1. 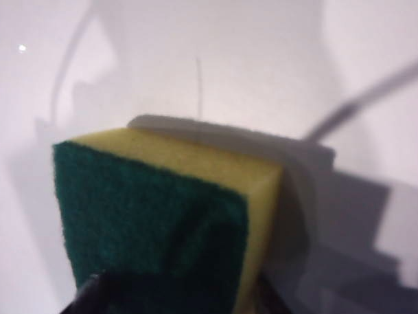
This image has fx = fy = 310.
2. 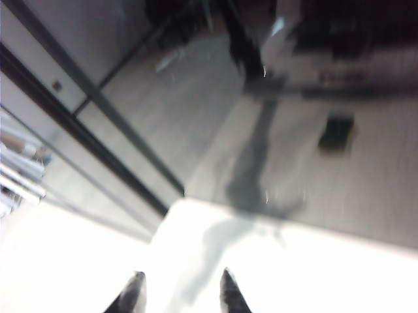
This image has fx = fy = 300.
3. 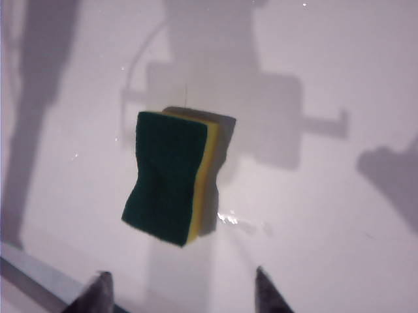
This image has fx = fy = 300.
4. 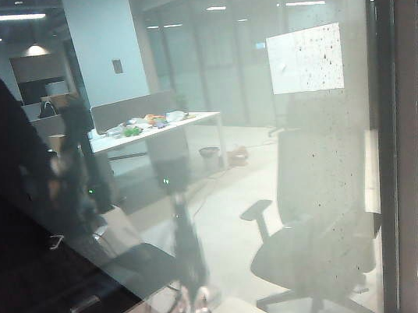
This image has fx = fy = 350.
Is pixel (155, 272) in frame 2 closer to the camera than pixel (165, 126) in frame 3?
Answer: No.
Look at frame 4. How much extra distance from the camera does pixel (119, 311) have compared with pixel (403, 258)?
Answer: Approximately 0.323 m.
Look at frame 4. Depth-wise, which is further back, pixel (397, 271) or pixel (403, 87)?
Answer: Pixel (397, 271).
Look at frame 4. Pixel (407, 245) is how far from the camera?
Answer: Approximately 0.722 m.
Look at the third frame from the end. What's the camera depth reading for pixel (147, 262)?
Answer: Approximately 0.791 m.
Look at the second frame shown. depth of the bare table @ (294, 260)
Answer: Approximately 0.639 m.
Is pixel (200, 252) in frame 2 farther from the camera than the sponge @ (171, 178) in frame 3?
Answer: Yes.
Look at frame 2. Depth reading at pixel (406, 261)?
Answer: Approximately 0.555 m.
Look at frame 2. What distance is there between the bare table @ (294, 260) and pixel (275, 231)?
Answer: Approximately 0.081 m.
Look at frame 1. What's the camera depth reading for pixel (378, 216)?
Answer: Approximately 0.082 m.
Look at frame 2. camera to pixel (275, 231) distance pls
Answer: Approximately 0.700 m.
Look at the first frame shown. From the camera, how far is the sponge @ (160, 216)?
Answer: Approximately 0.082 m.
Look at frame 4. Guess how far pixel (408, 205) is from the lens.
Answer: Approximately 0.692 m.
